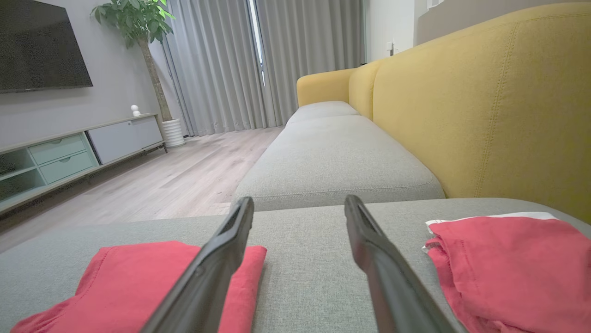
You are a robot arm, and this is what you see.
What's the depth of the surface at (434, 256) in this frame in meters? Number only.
0.23
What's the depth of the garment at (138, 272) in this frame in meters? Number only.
0.24
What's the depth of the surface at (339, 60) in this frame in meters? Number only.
3.25
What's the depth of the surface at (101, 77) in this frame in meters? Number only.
2.40
